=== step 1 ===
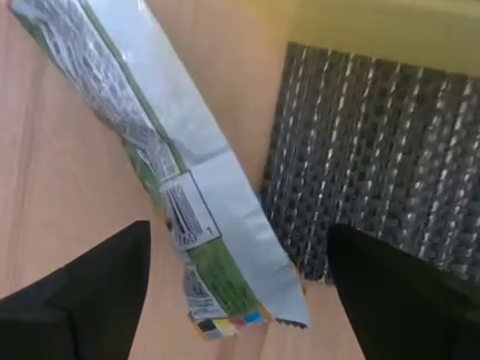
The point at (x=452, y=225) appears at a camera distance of 12.2cm.
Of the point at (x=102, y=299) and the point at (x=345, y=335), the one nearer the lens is the point at (x=102, y=299).
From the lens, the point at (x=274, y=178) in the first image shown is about 12.4cm away.
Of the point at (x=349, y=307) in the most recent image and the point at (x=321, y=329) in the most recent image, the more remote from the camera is the point at (x=321, y=329) in the most recent image.
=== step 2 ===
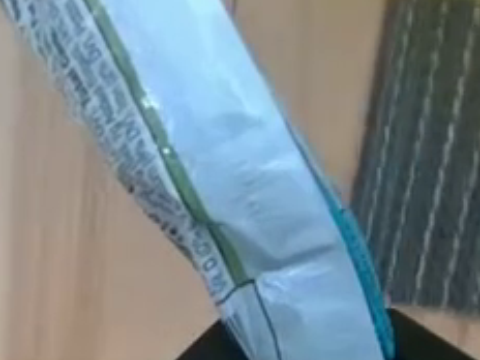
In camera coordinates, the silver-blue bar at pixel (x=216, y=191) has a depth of 8.3cm.
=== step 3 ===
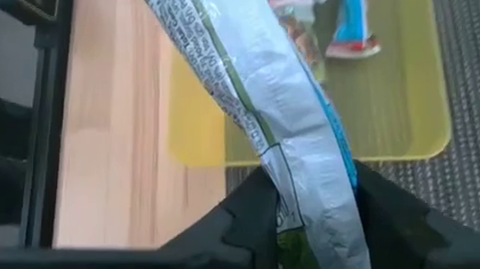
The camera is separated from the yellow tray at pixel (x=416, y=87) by 28.8cm.
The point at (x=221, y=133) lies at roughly 32.1cm from the camera.
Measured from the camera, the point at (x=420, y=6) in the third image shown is 30.1cm away.
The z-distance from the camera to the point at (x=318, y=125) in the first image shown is 12.0cm.
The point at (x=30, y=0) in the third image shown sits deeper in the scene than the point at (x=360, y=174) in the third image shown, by 24.7cm.
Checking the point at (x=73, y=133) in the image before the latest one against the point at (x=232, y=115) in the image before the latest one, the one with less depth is the point at (x=232, y=115) in the image before the latest one.
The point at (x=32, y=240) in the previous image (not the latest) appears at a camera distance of 17.4cm.
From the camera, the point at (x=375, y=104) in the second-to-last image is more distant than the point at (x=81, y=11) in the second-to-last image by 6.8cm.
